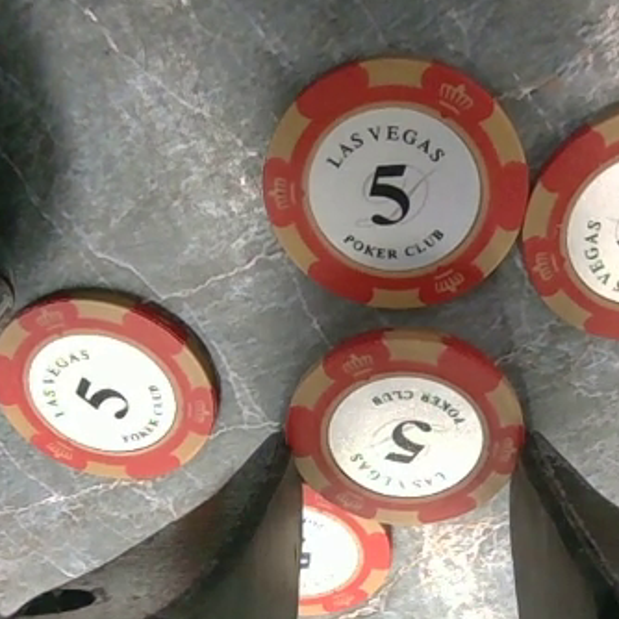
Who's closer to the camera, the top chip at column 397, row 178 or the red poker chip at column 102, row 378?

The top chip.

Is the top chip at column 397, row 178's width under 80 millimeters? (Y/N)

Y.

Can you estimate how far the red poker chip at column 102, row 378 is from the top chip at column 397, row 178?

About 2.5 inches.

